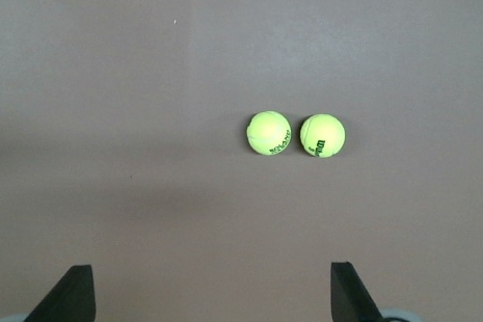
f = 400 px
I'm about to grab the ball near 268,132. How wide is it? (Unit: millimetres) Leave out the unit. -> 63
Let me know the depth of the ball near 268,132. (Unit: millimetres) Leave out the unit. -> 591
